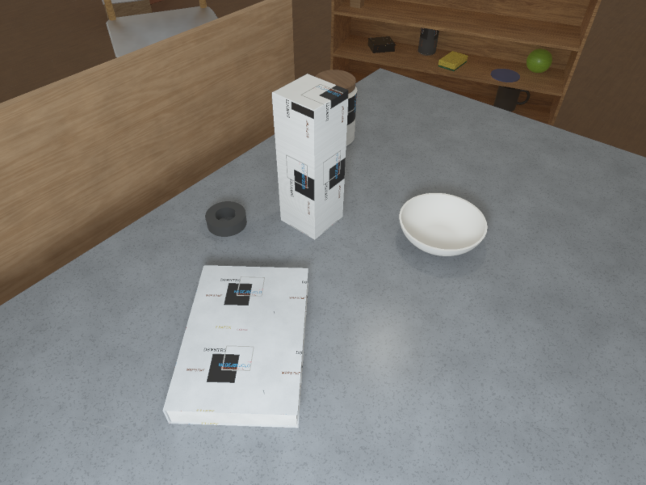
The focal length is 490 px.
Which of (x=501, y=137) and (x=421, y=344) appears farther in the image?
(x=501, y=137)

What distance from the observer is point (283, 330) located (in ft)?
1.917

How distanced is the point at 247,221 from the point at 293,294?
7.59 inches

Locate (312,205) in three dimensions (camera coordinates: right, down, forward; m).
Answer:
(-0.016, -0.052, 0.695)

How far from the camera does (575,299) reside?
2.166 feet

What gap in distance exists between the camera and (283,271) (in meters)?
0.652

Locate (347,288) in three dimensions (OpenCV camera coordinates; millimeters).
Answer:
(34, 63, 672)

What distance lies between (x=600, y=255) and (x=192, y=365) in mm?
596

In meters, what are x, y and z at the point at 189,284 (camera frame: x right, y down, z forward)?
(-0.185, 0.058, 0.675)

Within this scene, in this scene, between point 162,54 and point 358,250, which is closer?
point 358,250

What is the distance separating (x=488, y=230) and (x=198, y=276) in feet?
1.458

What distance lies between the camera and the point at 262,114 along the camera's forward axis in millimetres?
1333

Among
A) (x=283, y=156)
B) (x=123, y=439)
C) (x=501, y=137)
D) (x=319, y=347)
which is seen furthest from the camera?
(x=501, y=137)

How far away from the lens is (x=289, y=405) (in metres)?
0.516

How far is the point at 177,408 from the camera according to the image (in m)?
0.512

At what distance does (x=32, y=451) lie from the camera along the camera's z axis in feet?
1.673

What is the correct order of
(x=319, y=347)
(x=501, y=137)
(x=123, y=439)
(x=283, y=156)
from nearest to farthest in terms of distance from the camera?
1. (x=123, y=439)
2. (x=319, y=347)
3. (x=283, y=156)
4. (x=501, y=137)

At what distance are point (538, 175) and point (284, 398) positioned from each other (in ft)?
2.010

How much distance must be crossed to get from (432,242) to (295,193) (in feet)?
0.716

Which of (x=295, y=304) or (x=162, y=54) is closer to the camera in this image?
(x=295, y=304)

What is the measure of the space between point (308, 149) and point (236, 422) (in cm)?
34.2

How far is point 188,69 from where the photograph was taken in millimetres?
1070

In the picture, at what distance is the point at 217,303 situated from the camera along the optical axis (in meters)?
0.612
